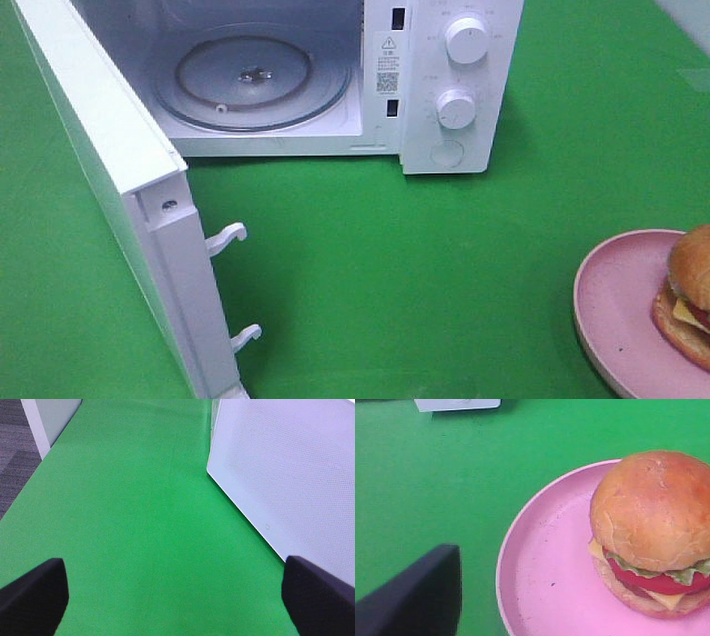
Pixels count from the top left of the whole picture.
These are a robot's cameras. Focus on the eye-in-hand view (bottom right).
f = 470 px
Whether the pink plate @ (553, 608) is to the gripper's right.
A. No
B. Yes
A.

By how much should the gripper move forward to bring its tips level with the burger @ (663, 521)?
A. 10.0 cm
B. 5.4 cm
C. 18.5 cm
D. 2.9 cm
C.

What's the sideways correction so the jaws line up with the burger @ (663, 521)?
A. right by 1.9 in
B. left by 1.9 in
A.

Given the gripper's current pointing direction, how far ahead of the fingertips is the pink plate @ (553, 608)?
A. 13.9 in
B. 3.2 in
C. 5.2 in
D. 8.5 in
D.

